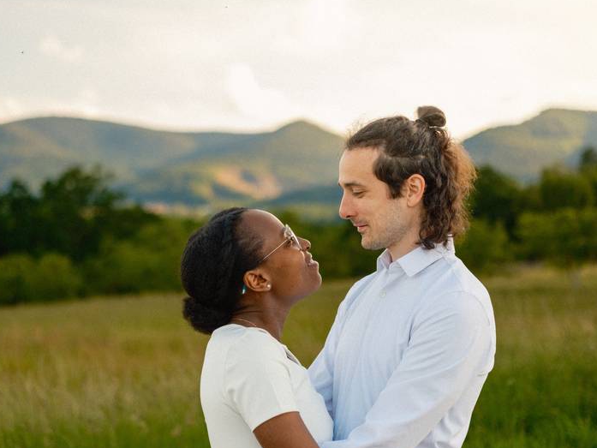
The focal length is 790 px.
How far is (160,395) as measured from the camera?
709 cm

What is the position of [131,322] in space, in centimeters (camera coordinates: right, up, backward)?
(-500, -295, -2356)

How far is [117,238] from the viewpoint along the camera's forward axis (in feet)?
248

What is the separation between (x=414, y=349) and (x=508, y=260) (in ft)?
120

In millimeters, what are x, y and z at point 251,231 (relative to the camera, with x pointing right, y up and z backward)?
(-134, -22, -2251)

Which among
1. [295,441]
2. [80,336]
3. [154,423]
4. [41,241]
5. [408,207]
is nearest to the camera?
[295,441]

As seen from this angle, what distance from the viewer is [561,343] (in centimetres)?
882

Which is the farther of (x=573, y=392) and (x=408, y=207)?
(x=573, y=392)

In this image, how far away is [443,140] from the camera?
263 cm

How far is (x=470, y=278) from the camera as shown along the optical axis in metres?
2.35

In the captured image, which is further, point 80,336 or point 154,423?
point 80,336

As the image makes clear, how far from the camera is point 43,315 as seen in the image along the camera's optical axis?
104 feet

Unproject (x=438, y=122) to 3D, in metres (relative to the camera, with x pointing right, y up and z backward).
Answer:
(0.46, 0.34, -2.64)

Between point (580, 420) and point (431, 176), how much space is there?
4.20 meters

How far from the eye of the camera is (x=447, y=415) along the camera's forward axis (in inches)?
91.3

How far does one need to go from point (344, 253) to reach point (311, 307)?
32.7 meters

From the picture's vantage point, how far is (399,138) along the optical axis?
8.22ft

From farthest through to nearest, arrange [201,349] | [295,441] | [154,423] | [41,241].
[41,241] → [201,349] → [154,423] → [295,441]

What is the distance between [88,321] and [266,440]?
2399 centimetres

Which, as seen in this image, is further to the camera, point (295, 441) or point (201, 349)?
point (201, 349)

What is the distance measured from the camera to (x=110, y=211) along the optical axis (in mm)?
78743

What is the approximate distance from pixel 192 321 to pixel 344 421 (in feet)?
1.89

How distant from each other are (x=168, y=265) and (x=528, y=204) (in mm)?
29383
